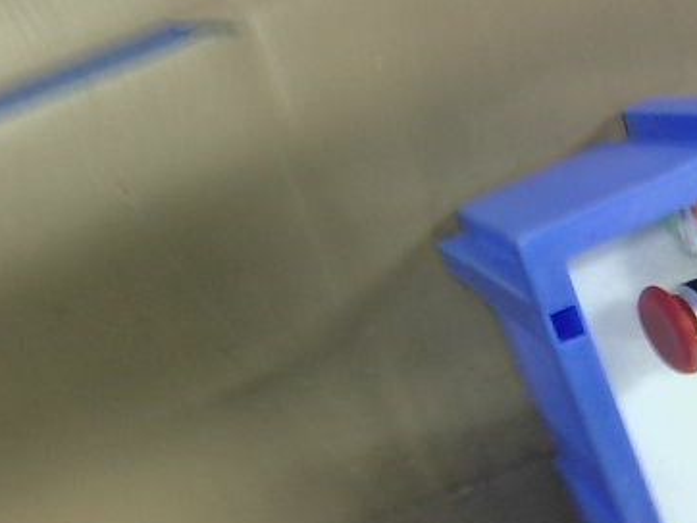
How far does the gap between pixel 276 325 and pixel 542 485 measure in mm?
145

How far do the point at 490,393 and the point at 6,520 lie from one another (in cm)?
22.0

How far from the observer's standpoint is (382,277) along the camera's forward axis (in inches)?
15.05

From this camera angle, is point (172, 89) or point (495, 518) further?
point (495, 518)

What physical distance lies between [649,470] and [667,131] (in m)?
0.16

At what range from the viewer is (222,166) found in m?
0.36

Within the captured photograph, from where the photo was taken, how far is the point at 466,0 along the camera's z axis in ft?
1.20

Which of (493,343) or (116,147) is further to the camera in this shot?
(493,343)

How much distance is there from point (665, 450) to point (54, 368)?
0.901 ft

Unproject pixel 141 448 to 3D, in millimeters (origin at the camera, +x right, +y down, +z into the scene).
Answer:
(-90, 82, 381)

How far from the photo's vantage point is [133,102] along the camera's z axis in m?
0.35

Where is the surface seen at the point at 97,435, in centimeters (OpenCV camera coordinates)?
(-10.9, 7.5, 37.7)

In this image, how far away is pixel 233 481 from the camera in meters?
0.39

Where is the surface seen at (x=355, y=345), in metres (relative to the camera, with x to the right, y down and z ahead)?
(0.003, 0.036, 0.386)

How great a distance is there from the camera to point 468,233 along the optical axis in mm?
366

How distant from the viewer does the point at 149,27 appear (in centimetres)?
35.1

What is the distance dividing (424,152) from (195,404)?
0.476ft

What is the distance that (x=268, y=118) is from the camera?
36.3 centimetres

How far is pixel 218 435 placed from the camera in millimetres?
385

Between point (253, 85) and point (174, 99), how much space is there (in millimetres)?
32

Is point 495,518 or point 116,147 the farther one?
point 495,518
